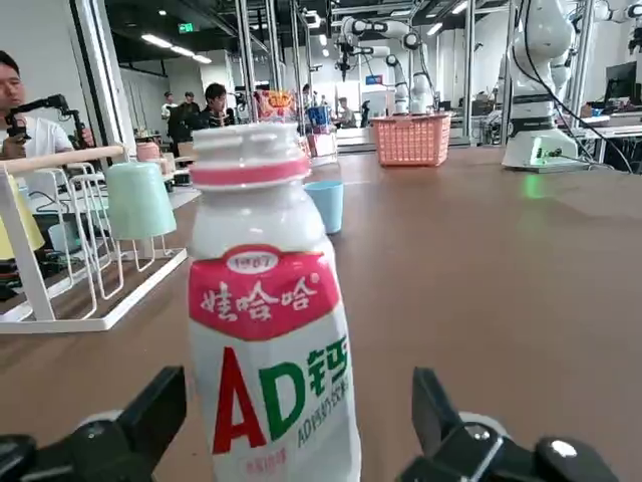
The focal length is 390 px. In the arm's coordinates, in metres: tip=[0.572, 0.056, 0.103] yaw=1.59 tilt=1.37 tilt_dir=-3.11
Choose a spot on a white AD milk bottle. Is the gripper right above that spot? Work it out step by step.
White AD milk bottle: pixel (273, 320)
Going straight down, the gripper lands: below the image
Offset right in the image ≈ -0.002 m
Offset up in the image ≈ -0.033 m (measured in the arm's xy plane; from this camera angle, the point appears above the landing spot)
Image right, in the arm's axes = (cos(yaw), sin(yaw)) = (cos(1.59), sin(1.59)) = (-0.019, 1.000)
Image up, in the arm's axes = (-sin(yaw), cos(yaw)) = (-1.000, -0.019)
Move = offset right · image right + offset up · image up = -0.002 · (-0.019, 1.000) + (-0.033) · (-1.000, -0.019) = (0.033, -0.001) m
New position = tip + move = (0.572, 0.056) + (0.033, -0.001) = (0.605, 0.055) m
Distance to move = √(0.033² + (-0.001)²) = 0.033 m
Lined up (within 0.02 m)? 0.033 ≥ 0.02, so no
